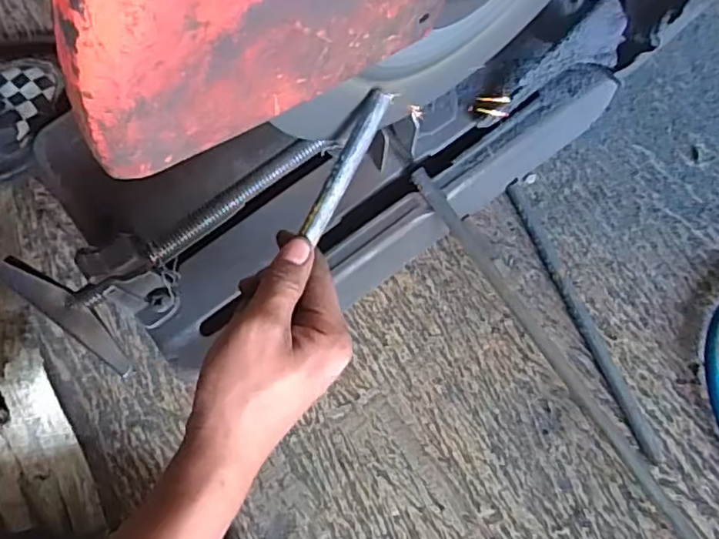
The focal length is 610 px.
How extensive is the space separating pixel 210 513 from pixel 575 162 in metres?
0.433

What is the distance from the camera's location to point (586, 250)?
1.759 feet

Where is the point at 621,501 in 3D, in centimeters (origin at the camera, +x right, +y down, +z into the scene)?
(20.8, 18.4, 48.5)

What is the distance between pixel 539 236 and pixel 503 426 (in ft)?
0.550

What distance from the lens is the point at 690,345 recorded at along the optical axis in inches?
20.21

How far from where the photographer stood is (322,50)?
0.214m

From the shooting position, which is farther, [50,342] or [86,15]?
[50,342]

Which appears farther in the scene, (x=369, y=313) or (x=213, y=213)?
(x=369, y=313)

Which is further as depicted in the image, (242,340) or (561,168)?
(561,168)

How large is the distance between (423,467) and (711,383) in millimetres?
249

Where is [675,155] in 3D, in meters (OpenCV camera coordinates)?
(0.288, -0.103, 0.558)

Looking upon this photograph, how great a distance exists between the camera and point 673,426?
0.498 m

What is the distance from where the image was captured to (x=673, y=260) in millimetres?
532

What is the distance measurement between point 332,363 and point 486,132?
0.261 m

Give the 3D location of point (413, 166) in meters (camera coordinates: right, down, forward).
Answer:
(0.043, -0.082, 0.489)

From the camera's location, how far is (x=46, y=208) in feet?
1.827

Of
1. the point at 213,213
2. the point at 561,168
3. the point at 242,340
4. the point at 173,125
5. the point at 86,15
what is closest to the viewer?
the point at 86,15

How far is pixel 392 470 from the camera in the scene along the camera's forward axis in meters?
0.495

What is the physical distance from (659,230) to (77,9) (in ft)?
1.678

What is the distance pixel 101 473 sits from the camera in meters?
0.492

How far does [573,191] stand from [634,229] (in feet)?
0.203

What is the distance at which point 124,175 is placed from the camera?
0.693 ft

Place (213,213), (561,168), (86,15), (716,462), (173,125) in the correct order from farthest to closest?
(561,168), (716,462), (213,213), (173,125), (86,15)
